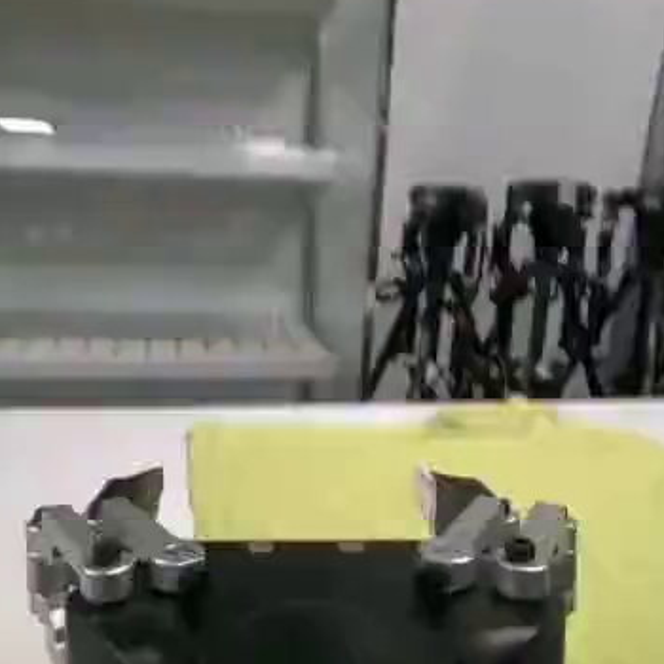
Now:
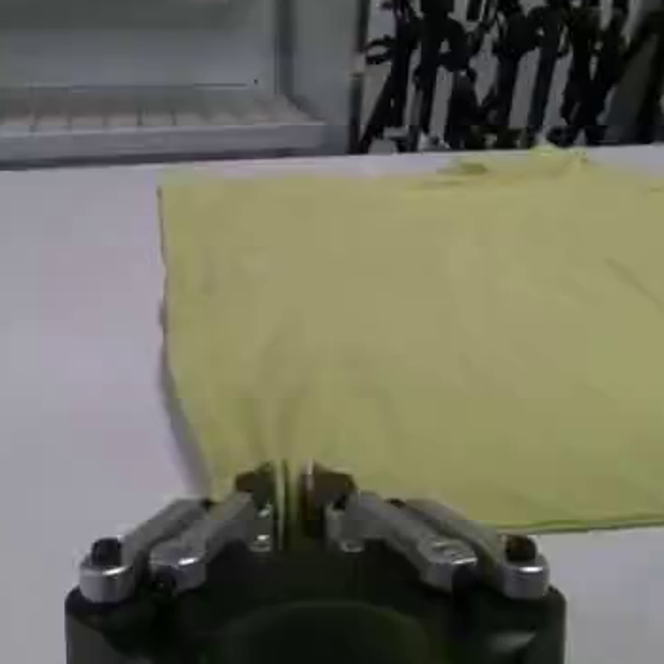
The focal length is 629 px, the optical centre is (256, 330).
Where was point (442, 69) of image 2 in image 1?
[446, 310]
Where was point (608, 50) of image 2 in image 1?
[596, 295]
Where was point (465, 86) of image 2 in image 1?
[467, 325]
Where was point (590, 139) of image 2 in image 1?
[585, 371]
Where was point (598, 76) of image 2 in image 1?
[590, 317]
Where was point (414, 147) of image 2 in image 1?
[423, 375]
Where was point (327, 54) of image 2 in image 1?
[343, 291]
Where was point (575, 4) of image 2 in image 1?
[561, 260]
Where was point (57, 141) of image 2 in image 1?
[105, 364]
